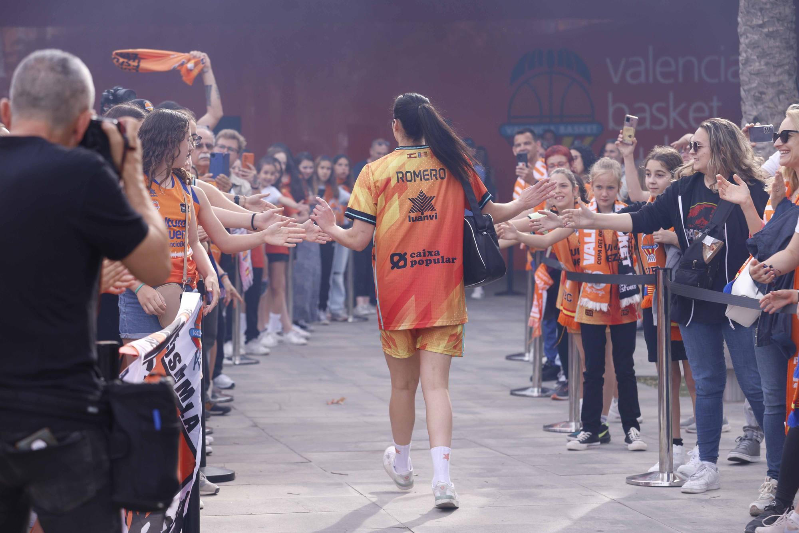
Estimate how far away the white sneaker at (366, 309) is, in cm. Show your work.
Edge pixels: (354, 311), (376, 308)
Physical size parallel to the image plane: about 30.9 cm
Size in pixels = sqrt((376 - 354)^2 + (311 - 308)^2) = 22 px
Focal length: about 1890 px
Distance from the camera = focal length * physical size / size in pixels = 1890 * 30.9 / 22 = 2654.6 cm
